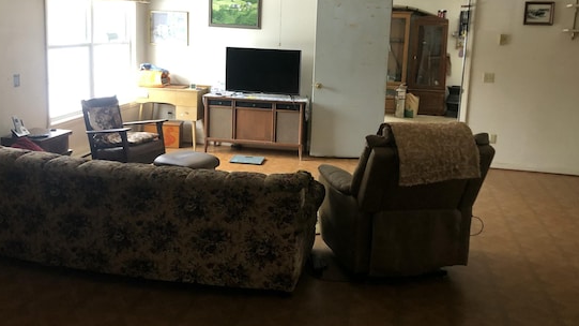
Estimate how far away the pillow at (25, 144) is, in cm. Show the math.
Edges: (11, 144), (44, 150)
Physical size ≈ 26.9 cm
Size in the image = √((44 - 11)² + (150 - 144)²) = 34 px
Focal length ≈ 520 px
Distance from the camera = focal length · physical size / size in the image = 520 · 26.9 / 34 = 411.4 cm
